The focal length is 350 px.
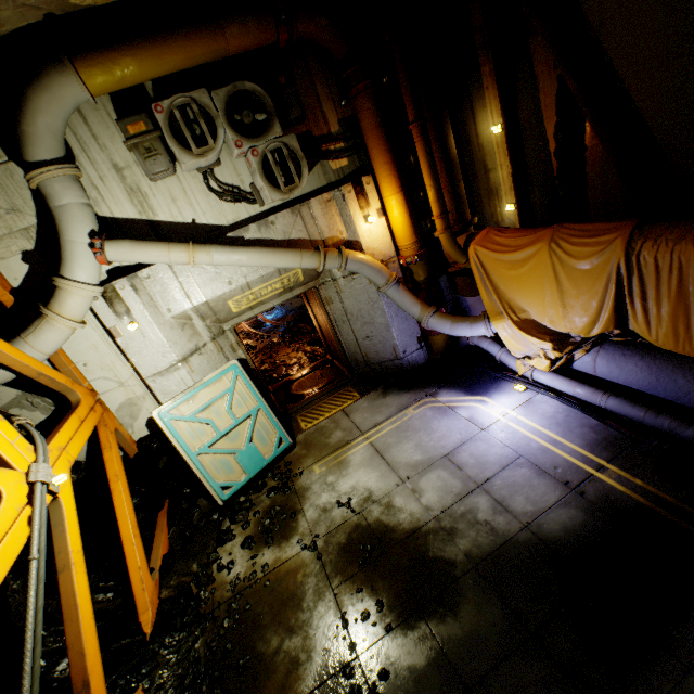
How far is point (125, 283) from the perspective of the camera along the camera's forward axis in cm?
537

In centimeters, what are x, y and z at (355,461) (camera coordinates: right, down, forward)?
(14, 195, 590)

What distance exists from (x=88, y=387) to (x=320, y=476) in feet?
13.7

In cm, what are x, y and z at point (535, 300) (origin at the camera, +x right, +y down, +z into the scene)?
(295, -72, 545)

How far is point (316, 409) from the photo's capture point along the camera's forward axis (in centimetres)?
770

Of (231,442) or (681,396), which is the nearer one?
(681,396)

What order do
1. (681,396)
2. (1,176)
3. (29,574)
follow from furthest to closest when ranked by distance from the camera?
1. (1,176)
2. (681,396)
3. (29,574)

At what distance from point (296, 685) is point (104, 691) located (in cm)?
180

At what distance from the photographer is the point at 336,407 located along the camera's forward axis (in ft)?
24.7

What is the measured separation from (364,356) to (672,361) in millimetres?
5070

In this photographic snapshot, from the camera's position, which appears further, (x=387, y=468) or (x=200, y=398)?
(x=200, y=398)

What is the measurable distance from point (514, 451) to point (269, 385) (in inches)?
254

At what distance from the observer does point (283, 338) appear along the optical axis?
39.9 ft

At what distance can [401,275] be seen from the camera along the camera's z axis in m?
7.10

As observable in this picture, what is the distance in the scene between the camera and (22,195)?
4.99m

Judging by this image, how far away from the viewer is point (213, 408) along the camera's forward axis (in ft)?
19.9

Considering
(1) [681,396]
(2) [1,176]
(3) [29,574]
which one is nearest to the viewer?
(3) [29,574]

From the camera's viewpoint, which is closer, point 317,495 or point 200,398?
point 317,495

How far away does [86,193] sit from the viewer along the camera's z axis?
16.1ft

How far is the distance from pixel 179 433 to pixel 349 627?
3786 millimetres

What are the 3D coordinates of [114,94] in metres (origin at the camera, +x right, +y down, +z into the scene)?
(-3.40, -3.69, 5.07)

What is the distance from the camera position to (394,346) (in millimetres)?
7539

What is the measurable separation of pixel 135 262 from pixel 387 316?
4.65 m
